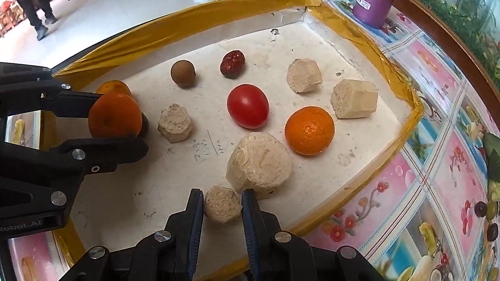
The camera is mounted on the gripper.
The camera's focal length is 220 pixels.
**Question:** Would a 1 centimetre gap between the fingers be wide enough for the brown round fruit at (184, 73)? True or false?
**Answer:** False.

**Question:** Judging by the image, which way, down or up, should the red date go to reach the orange at (114, 115)?
**Answer:** Down.

**Question:** Measured from the camera, is the largest farther or closer than the red date?
**Answer:** Closer.

**Question:** In comparison with the orange at (114, 115), is the tomato at (247, 105) positioned left or right in the photo?
**Answer:** Right.

**Question:** On screen, is the small beige hexagonal block at (223, 205) positioned down or up compared with the brown round fruit at (184, 73)?
**Answer:** Down.

**Question:** If the robot picked up the brown round fruit at (184, 73) and carried it over to the largest, would it move up or down in the image?
**Answer:** Down.

**Question:** Against the largest, is the tomato at (247, 105) down or up in the picture?
**Answer:** Up.

**Question:** Look at the red date: is the orange at (114, 115) to its left or its right in the photo?
**Answer:** Left.

